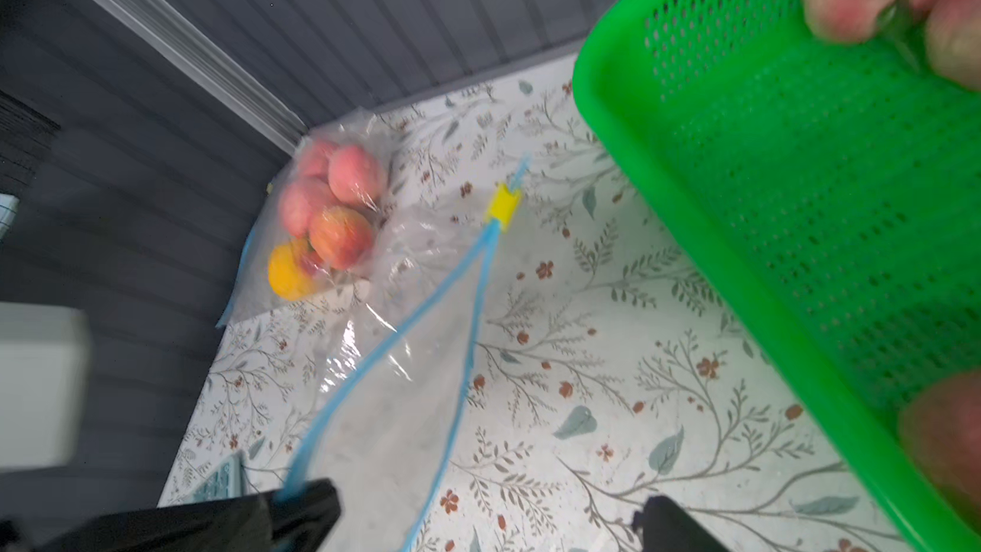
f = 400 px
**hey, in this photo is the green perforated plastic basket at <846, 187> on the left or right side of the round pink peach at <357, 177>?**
right

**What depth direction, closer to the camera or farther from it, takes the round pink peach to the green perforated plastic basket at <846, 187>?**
closer

